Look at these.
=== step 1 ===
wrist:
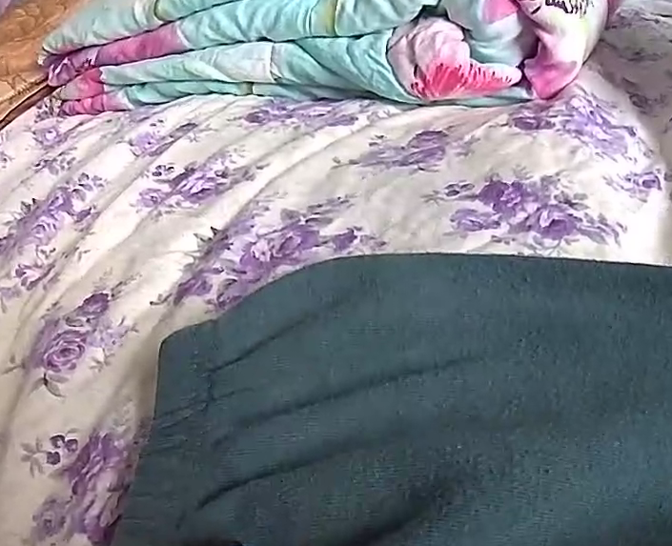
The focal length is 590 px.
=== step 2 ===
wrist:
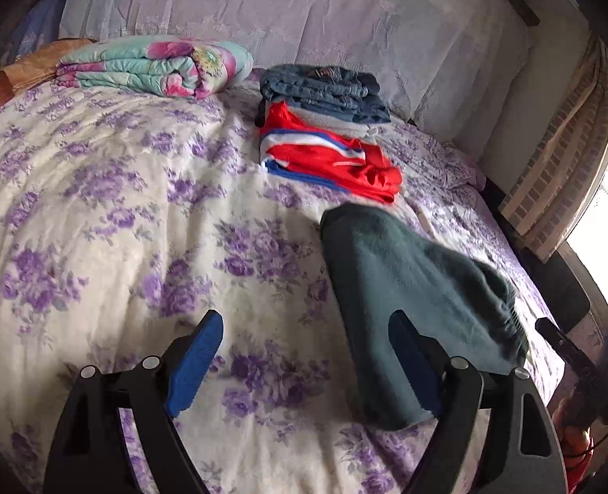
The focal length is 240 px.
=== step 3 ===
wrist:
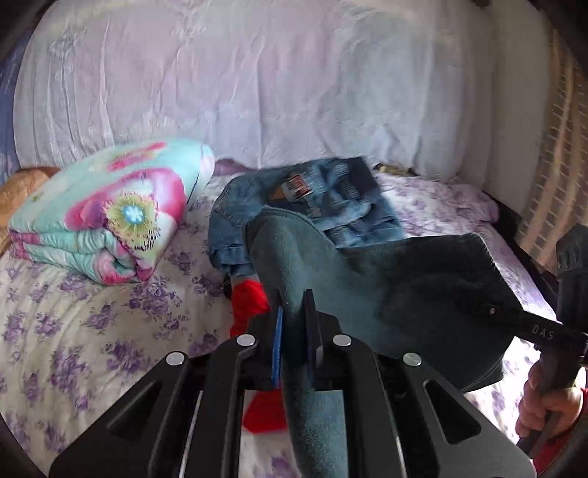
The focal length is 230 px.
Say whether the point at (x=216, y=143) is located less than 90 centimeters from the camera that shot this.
Yes.

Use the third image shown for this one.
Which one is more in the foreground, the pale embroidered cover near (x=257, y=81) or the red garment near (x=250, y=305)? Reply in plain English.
The red garment is closer.

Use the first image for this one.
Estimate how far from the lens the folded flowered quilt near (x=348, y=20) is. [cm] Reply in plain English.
It's 32.0 centimeters away.

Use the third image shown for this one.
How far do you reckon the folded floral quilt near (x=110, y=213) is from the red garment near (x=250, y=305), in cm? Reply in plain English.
It comes to 21.6 centimeters.

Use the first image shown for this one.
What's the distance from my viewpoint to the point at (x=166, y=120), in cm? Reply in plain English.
About 35.1 centimeters.

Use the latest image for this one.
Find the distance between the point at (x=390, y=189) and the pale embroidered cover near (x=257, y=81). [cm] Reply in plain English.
Looks like 46.5 centimeters.

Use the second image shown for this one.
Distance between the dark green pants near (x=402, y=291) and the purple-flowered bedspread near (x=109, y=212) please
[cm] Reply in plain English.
roughly 20.9 centimeters

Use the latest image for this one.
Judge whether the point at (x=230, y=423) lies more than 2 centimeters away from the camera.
Yes.

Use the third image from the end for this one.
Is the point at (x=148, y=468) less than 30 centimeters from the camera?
Yes.

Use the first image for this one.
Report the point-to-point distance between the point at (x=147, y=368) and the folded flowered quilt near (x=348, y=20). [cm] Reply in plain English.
approx 23.3 centimeters

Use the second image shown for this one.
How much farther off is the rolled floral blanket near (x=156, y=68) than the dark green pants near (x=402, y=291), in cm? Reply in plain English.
13.4 centimeters more distance.

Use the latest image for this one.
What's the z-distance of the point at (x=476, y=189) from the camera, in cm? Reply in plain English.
60.8 centimeters, roughly.

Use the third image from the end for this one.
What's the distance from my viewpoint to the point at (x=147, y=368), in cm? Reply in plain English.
Approximately 17.6 centimeters.

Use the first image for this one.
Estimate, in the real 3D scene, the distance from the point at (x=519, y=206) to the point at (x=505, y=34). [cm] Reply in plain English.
About 13.3 centimeters, straight-line.

